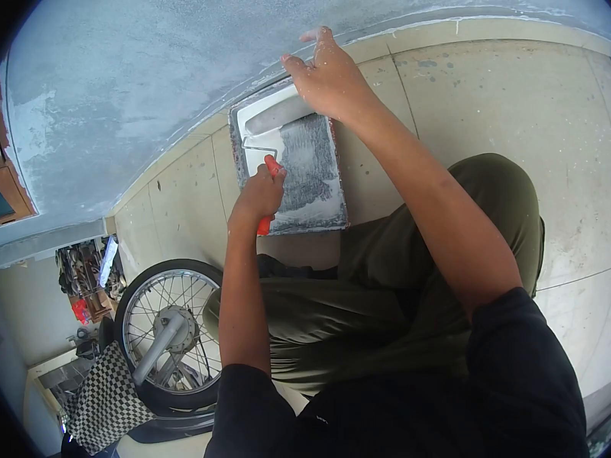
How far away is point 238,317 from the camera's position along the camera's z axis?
1.060 ft

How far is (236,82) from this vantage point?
455 mm

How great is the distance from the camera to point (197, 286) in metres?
0.759

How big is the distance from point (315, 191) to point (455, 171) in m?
0.317

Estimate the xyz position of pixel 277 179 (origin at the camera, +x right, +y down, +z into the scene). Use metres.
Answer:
(-0.053, -0.091, 0.426)

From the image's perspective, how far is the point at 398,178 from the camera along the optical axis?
20.9 cm

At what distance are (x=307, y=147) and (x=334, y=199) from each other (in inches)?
5.48

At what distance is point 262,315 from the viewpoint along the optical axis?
0.351m

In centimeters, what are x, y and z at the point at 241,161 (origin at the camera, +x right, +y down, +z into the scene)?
(-17.0, -17.7, 58.9)

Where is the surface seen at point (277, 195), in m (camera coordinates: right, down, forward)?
(-0.048, -0.057, 0.396)

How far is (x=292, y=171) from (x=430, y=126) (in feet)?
1.093

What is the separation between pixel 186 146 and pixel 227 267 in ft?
2.102

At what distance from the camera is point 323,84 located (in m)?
0.191

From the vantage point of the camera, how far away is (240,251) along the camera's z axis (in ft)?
1.130

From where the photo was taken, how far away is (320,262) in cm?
59.5

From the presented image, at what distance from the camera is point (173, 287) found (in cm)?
73.6
